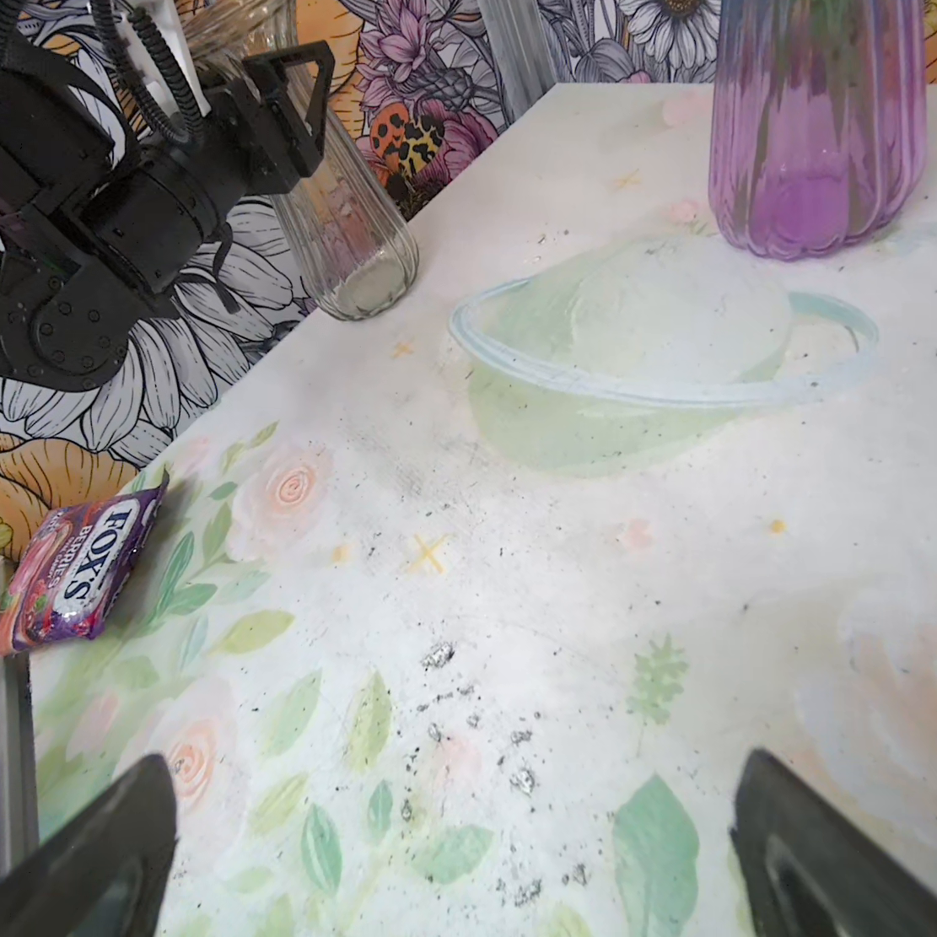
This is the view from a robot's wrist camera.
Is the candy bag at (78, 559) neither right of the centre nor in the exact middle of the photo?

yes

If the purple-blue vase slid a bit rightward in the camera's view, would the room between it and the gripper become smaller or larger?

larger

